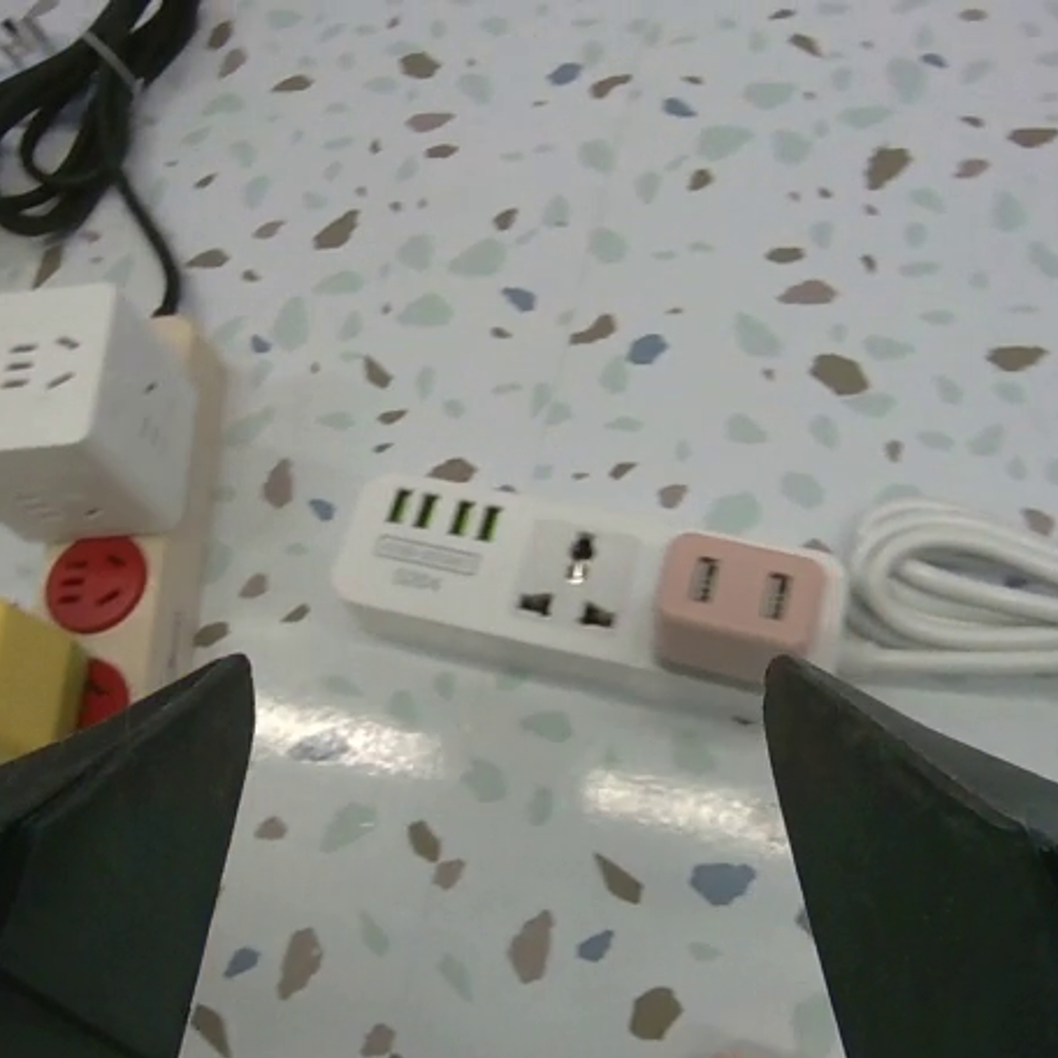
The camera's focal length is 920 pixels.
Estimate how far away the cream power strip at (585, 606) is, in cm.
28.9
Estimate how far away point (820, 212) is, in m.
0.361
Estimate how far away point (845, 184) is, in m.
0.364
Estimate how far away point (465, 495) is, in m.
0.300
